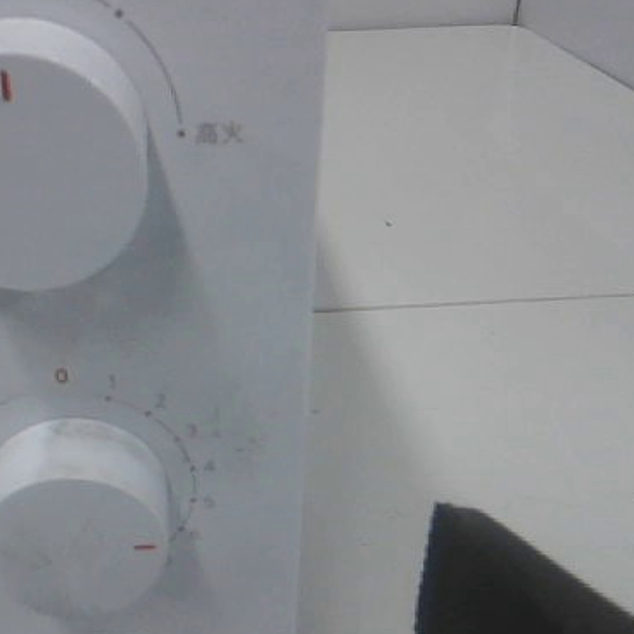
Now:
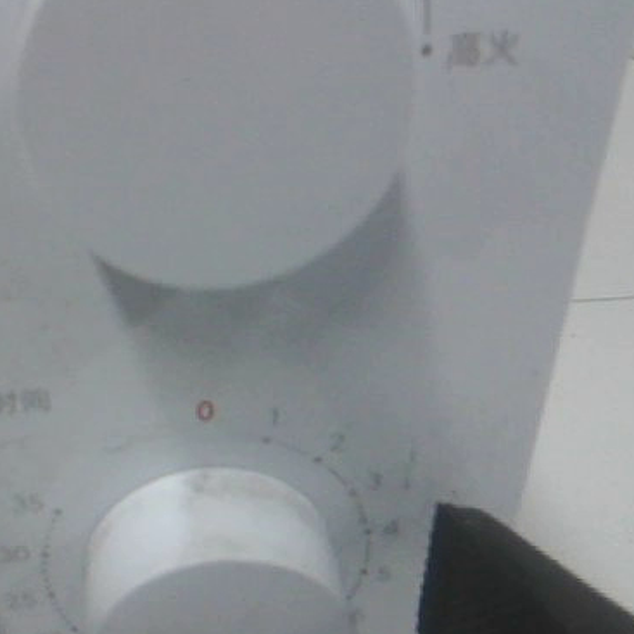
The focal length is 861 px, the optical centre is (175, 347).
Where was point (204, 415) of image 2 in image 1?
[61, 379]
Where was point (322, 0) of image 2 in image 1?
[75, 114]
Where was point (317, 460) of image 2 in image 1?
[147, 414]
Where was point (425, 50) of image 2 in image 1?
[180, 134]
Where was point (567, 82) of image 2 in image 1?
[282, 153]
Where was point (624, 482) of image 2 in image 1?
[516, 462]
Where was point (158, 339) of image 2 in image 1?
[21, 324]
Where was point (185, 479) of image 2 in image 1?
[50, 425]
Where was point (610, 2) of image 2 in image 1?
[302, 102]
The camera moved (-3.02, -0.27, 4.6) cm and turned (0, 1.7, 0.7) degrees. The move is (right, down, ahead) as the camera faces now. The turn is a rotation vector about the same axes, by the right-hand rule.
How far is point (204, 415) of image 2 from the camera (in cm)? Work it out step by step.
Match in image 1: (61, 379)
Lens distortion: small
Corrected for the turn = (61, 379) rotated by (0, -1.7, -0.7) degrees = (35, 381)
Shift in x = 35 − 204 = -169 px
Pixels from centre = 35 − 175 = -140 px
Depth = (focal length × move right − pixels from centre × move ahead) / shift = (861 × (-3.02) − (-140) × 4.6) / (-169) = (-2600.22 − (-644)) / (-169) = -1956.22 / (-169) = 11.6 cm
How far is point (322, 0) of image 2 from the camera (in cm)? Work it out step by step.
Match in image 1: (75, 114)
Lens distortion: small
Corrected for the turn = (75, 114) rotated by (0, -1.7, -0.7) degrees = (46, 114)
Shift in x = 46 − 322 = -276 px
Pixels from centre = 46 − 175 = -129 px
Depth = (focal length × move right − pixels from centre × move ahead) / shift = (861 × (-3.02) − (-129) × 4.6) / (-276) = (-2600.22 − (-593.4)) / (-276) = -2006.82 / (-276) = 7.3 cm
